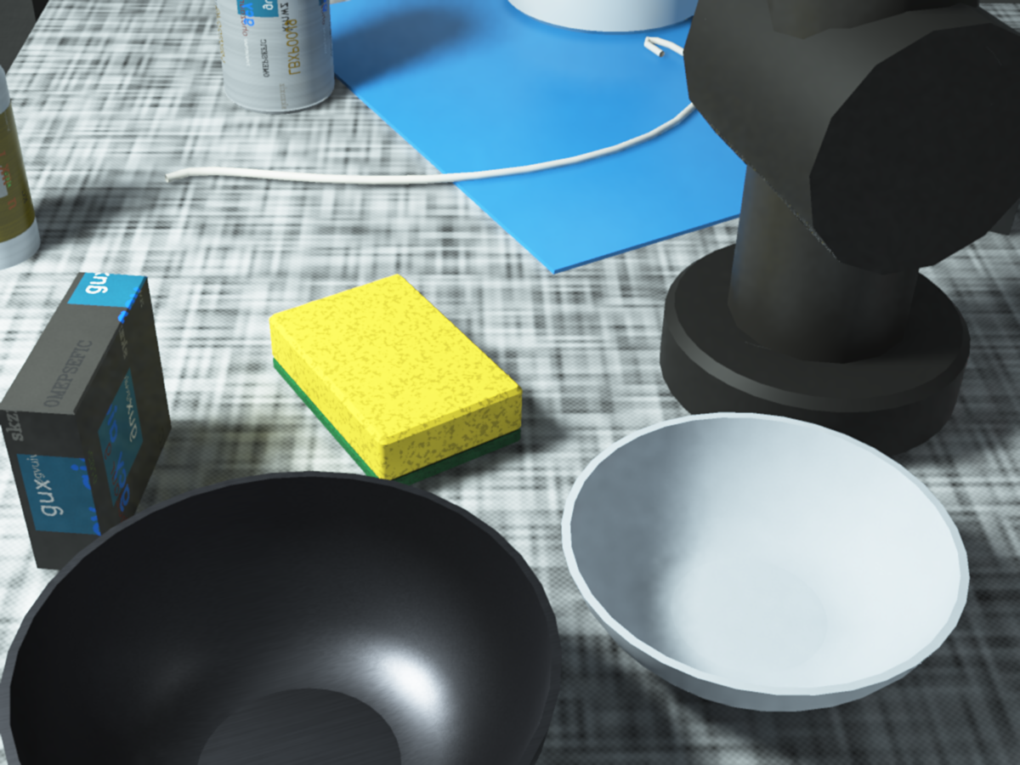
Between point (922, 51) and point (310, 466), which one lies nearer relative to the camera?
point (922, 51)

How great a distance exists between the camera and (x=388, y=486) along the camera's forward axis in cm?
48.0

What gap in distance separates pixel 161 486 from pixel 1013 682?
333 millimetres

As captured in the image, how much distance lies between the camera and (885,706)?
1.586ft

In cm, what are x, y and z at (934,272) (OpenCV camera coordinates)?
(21.5, -5.6, 70.7)

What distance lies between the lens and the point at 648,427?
536 millimetres

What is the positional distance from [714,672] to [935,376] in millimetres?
173

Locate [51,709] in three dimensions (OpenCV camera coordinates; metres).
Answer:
(-0.141, 0.100, 0.430)

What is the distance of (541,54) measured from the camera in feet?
2.95

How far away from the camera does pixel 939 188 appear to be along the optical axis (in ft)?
1.71

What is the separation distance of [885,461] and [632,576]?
0.10 m

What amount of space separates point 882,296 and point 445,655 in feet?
0.77

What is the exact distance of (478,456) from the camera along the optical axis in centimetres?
58.3

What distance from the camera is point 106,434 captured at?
51.2 cm

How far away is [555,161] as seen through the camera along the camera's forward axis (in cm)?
77.7

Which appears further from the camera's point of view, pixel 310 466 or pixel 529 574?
pixel 310 466

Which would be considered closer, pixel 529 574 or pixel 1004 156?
pixel 529 574
